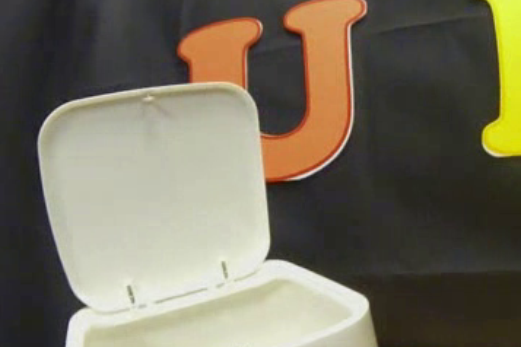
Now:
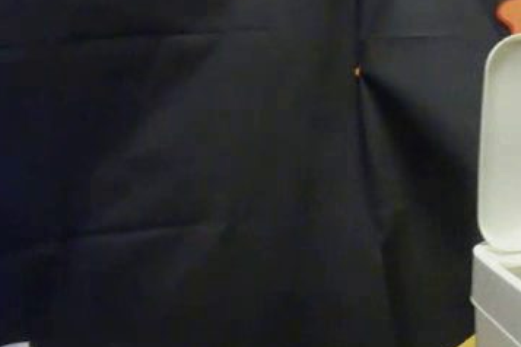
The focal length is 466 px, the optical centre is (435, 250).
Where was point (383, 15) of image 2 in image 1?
[81, 67]
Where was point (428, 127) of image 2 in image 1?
hidden
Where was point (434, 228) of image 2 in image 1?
hidden
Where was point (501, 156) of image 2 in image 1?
[74, 223]
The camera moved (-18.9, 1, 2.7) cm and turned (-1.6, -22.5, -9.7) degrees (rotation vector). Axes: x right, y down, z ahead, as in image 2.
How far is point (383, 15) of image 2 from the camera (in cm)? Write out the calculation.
In image 1: (81, 67)
Lens distortion: too large to triangulate
Depth by eye ≈ 71.5 cm
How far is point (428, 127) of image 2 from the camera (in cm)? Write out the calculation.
In image 1: hidden, so can't triangulate
Depth by eye ≈ 74.5 cm
